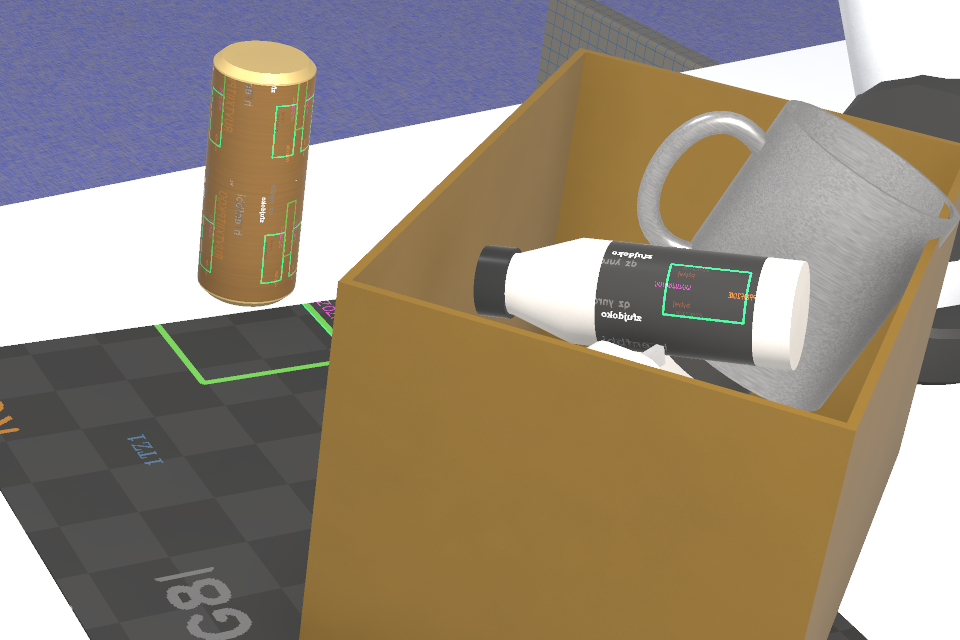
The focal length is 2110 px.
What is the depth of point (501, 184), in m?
0.963
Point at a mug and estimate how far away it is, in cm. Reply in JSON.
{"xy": [812, 227], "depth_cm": 88.8}
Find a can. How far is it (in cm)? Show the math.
Location: (255, 172)
Opposite edges: (246, 306), (266, 41)
Size in pixels = sqrt((266 - 246)^2 + (306 - 41)^2) = 266 px
True size: about 14.1 cm
Depth = focal length * true size / size in pixels = 2110 * 14.1 / 266 = 111.8 cm
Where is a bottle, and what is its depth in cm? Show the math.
Location: (653, 298)
Opposite edges: (474, 279), (807, 316)
Size in pixels = sqrt((807 - 474)^2 + (316 - 279)^2) = 335 px
True size: about 13.8 cm
Depth = focal length * true size / size in pixels = 2110 * 13.8 / 335 = 86.9 cm
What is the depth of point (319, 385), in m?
1.062
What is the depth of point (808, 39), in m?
3.692
